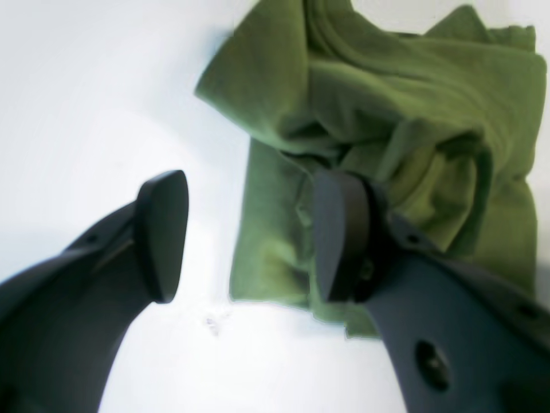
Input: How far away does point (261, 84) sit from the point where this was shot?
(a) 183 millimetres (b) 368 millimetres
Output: (a)
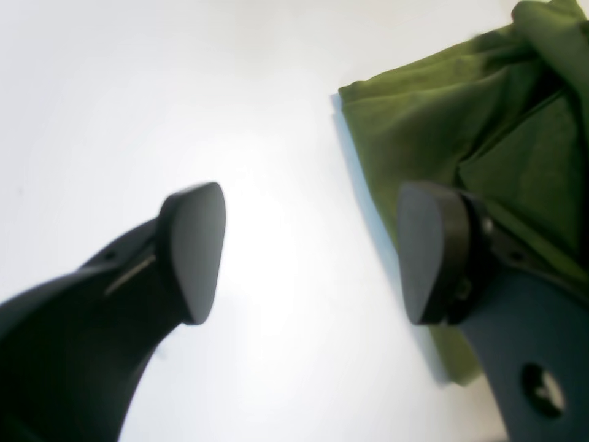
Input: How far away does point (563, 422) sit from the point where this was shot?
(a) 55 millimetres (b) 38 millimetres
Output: (a)
